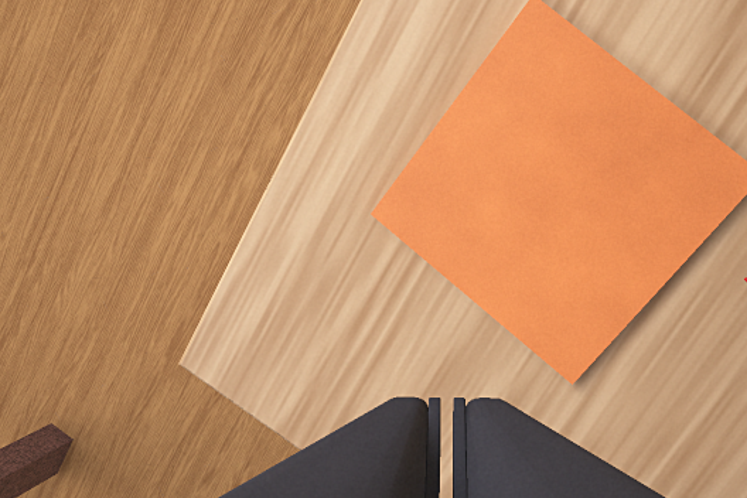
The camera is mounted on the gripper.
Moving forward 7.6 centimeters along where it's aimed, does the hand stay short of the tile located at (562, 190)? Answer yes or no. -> yes
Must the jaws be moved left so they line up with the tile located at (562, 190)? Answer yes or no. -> no
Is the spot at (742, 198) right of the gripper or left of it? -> It's right for the spot at (742, 198).
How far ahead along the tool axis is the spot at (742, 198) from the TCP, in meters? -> The spot at (742, 198) is 0.173 meters ahead.
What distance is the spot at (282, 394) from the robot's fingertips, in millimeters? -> About 251 millimeters from the spot at (282, 394).
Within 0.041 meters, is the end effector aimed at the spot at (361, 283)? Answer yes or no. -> no
